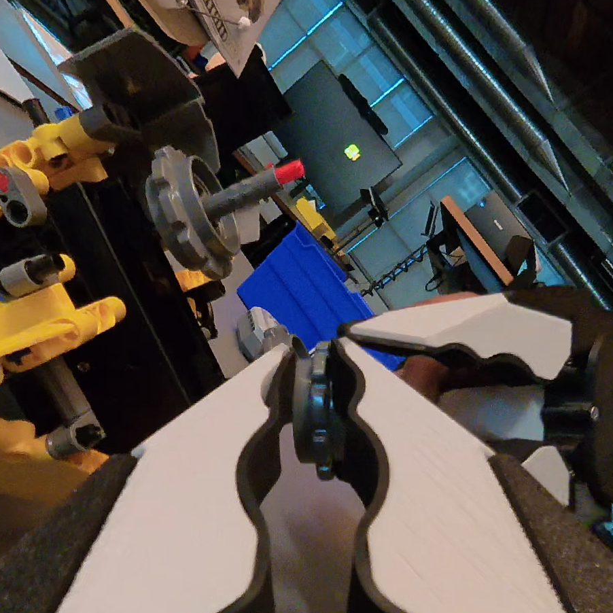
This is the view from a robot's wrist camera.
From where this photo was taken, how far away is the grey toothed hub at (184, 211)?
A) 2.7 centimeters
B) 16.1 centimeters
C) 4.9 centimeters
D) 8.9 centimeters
B)
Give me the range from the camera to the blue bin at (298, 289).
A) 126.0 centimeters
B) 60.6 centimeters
B)
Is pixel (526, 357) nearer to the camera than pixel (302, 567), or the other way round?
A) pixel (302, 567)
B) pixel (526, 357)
B)
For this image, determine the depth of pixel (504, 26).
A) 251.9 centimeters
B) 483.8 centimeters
B)
